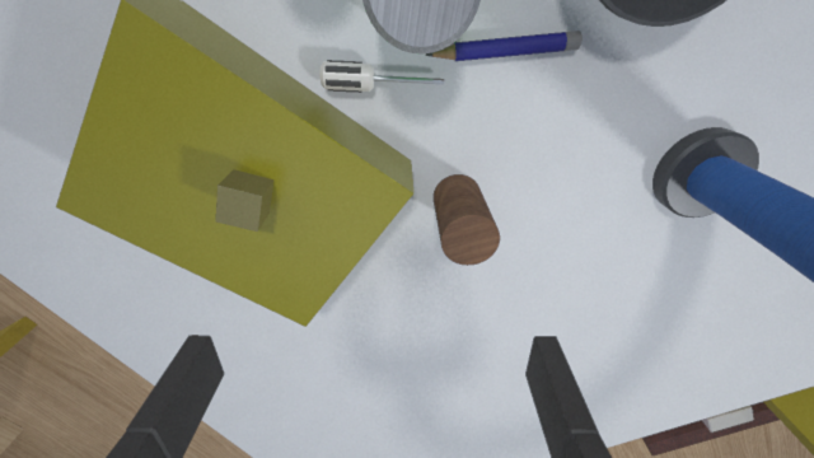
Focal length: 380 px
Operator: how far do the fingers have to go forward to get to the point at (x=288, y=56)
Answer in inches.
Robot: 11.2 inches
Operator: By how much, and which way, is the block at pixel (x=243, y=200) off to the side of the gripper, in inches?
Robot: Left: 4.3 inches
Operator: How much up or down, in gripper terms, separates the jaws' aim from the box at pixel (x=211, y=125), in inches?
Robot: Up: 0.3 inches
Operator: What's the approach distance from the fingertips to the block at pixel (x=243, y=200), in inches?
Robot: 6.8 inches
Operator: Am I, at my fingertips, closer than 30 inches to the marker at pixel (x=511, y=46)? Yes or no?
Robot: Yes
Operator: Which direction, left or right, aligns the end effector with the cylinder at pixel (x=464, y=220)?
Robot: Right
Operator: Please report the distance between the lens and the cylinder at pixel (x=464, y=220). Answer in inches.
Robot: 12.3 inches
